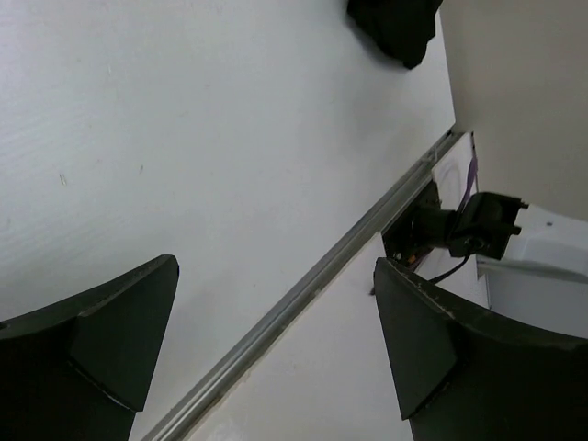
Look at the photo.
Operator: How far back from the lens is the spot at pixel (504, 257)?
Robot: 18.4 in
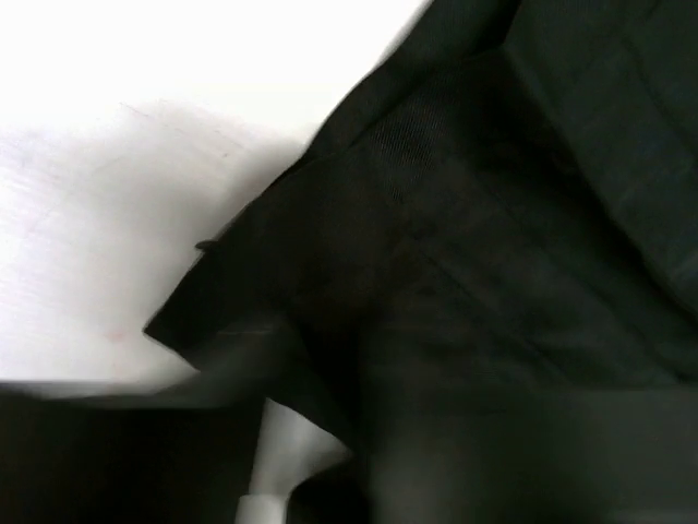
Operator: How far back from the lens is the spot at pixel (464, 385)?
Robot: 3.2 in
